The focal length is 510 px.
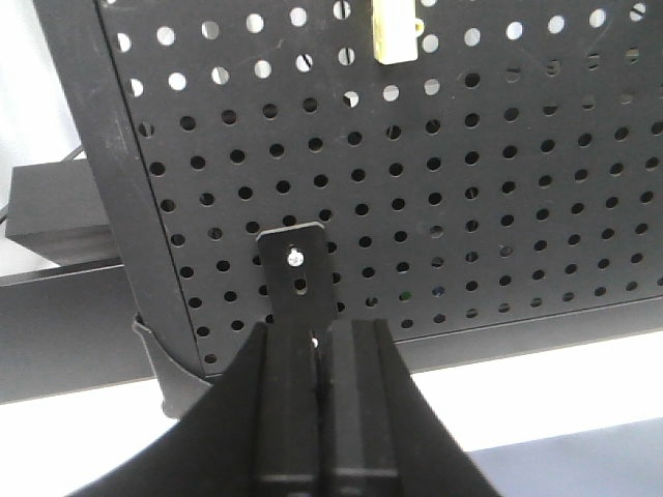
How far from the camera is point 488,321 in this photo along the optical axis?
9.71 inches

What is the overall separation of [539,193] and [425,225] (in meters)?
0.050

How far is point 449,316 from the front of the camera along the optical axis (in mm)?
243

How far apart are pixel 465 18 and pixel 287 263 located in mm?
119

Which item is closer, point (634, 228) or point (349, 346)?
point (349, 346)

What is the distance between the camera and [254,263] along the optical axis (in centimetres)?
22.2

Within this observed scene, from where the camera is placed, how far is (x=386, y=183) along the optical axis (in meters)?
0.211

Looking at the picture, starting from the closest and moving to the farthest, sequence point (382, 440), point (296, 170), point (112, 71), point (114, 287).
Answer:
1. point (382, 440)
2. point (112, 71)
3. point (296, 170)
4. point (114, 287)

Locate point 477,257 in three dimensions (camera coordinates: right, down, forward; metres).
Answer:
(0.070, 0.014, 0.231)

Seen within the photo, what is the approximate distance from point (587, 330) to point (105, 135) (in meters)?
0.238

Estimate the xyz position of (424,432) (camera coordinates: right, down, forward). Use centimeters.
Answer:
(1.5, 3.0, 7.4)

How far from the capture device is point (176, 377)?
0.242 m

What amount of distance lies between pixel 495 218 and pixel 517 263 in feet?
0.087

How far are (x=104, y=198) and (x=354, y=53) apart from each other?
112mm

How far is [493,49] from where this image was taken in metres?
0.193

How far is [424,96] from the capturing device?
197 millimetres

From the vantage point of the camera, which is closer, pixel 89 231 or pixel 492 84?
pixel 492 84

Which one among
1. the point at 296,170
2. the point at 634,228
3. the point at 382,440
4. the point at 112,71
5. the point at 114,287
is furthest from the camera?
the point at 114,287

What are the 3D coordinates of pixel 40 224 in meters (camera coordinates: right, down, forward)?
(-0.136, -0.001, 0.250)

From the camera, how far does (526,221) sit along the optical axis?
0.736 ft

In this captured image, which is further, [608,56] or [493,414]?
[493,414]

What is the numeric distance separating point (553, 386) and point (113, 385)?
0.229m

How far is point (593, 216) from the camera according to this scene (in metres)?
0.226
